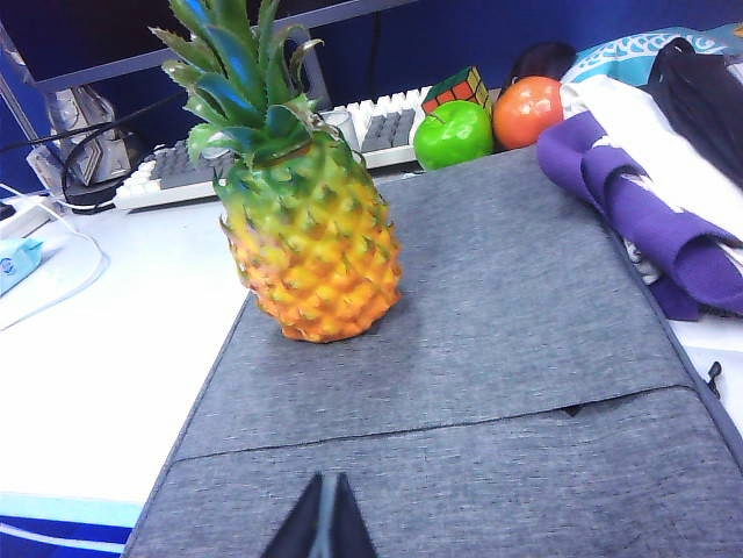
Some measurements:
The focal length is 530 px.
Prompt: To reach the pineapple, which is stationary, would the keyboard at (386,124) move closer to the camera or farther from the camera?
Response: closer

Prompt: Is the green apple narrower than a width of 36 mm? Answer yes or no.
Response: no

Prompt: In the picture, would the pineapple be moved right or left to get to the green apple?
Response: right

